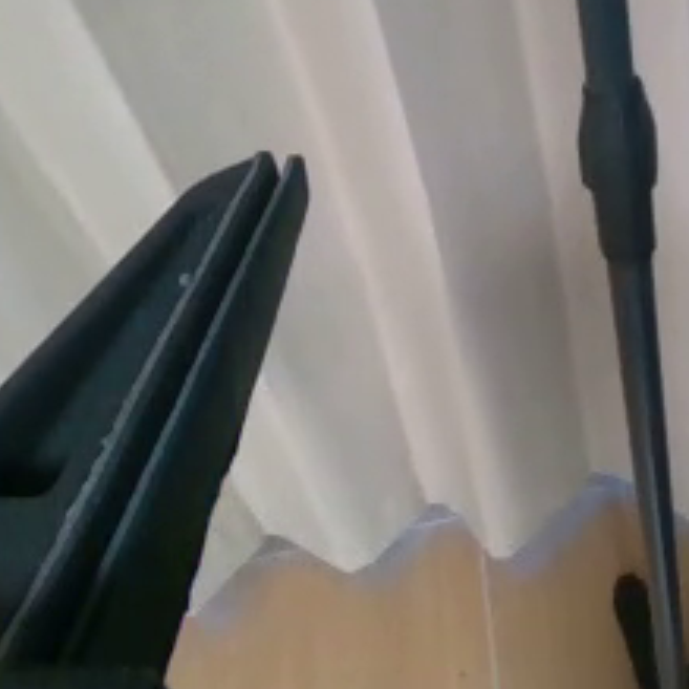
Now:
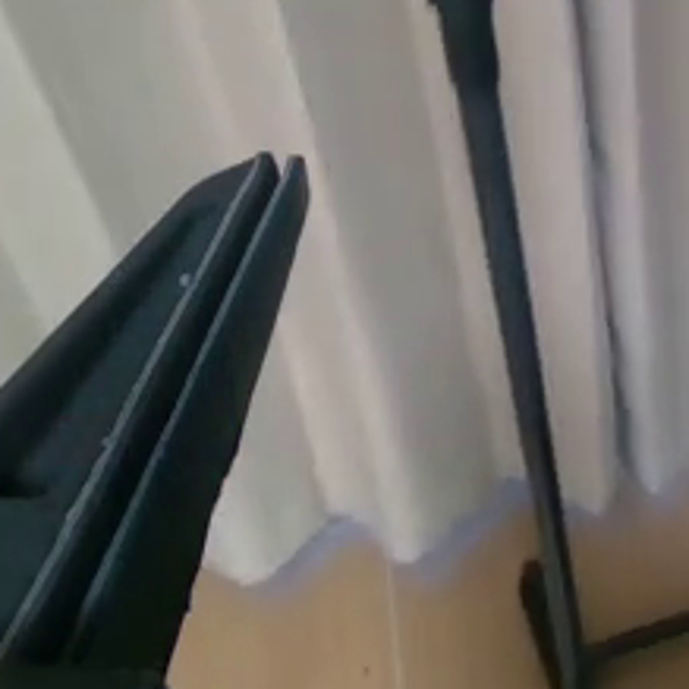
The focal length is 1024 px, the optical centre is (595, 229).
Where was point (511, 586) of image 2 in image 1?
[604, 594]
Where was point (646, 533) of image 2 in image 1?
out of view
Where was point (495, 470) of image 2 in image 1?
[586, 470]
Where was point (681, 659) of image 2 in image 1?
out of view
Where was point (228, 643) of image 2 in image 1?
[330, 635]
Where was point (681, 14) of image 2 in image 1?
out of view
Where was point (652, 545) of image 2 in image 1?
out of view
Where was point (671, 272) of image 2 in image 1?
out of view
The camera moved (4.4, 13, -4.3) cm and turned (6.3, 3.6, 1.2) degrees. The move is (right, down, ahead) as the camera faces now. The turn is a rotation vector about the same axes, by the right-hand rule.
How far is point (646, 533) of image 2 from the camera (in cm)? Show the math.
Match in image 1: out of view, so can't triangulate
Depth: about 114.7 cm
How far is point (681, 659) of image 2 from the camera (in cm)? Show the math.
Match in image 1: out of view, so can't triangulate
Depth: about 103.5 cm
